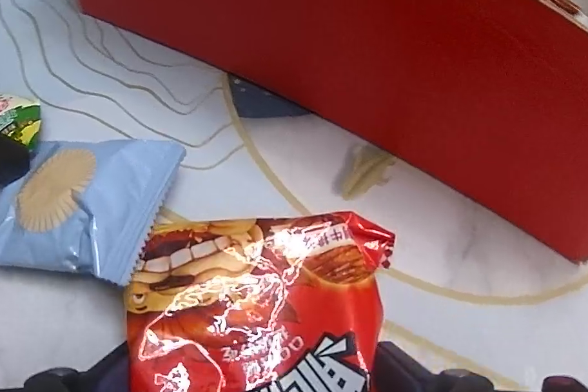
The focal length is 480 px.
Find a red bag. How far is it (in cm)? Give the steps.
Pixel: (253, 347)
Opposite edges: (128, 351), (376, 352)
Span in the image = sqrt((376 - 128)^2 + (352 - 351)^2) = 248 px
True span ≈ 6.8 cm
Depth = focal length * true span / span in the image = 480 * 6.8 / 248 = 13.2 cm
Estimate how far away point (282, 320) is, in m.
0.130
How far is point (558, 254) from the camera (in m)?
0.191
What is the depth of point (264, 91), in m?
0.210
